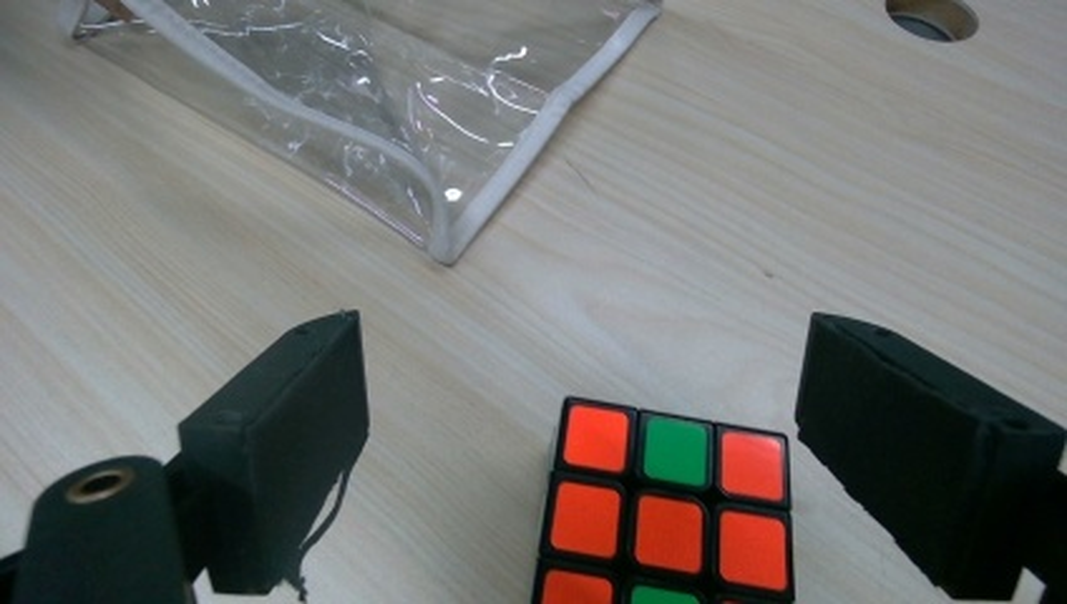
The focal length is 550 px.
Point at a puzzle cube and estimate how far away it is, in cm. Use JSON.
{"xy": [668, 509], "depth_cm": 12.4}
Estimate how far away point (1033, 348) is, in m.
0.208
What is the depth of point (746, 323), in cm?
21.0
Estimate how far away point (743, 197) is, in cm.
23.9
